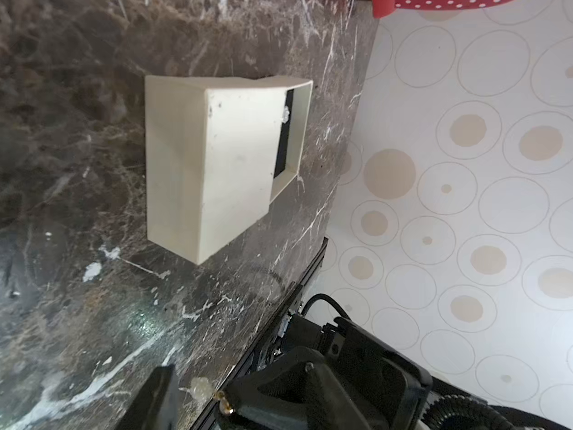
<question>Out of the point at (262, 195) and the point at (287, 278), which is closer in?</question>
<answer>The point at (262, 195)</answer>
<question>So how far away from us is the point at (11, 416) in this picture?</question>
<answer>11.0 cm</answer>
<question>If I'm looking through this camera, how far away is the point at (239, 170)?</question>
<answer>15.8 cm</answer>
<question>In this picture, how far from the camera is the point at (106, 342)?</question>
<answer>15.1 cm</answer>
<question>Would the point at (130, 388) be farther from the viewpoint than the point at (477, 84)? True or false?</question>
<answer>False</answer>
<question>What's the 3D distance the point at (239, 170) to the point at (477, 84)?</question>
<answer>64.6 cm</answer>
